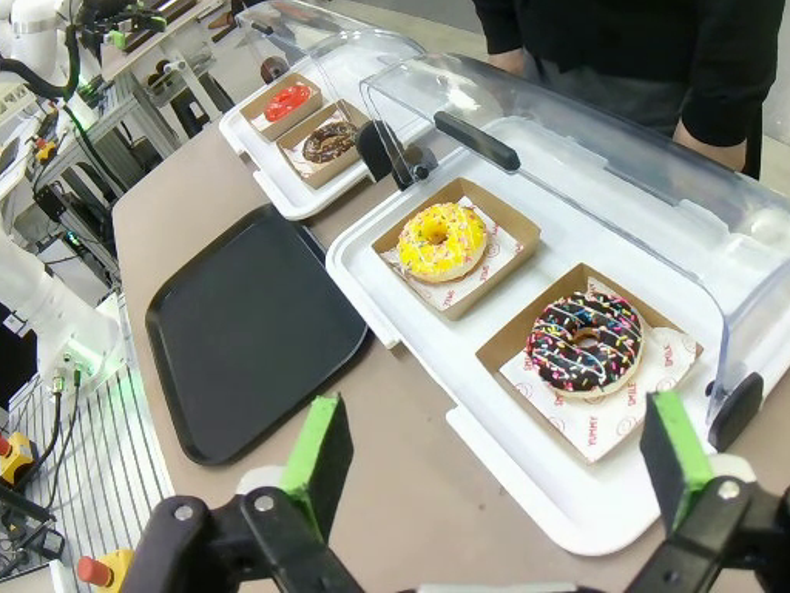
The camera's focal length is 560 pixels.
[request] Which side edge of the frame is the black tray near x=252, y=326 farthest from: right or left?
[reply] right
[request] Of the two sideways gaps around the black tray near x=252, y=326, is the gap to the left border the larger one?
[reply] no
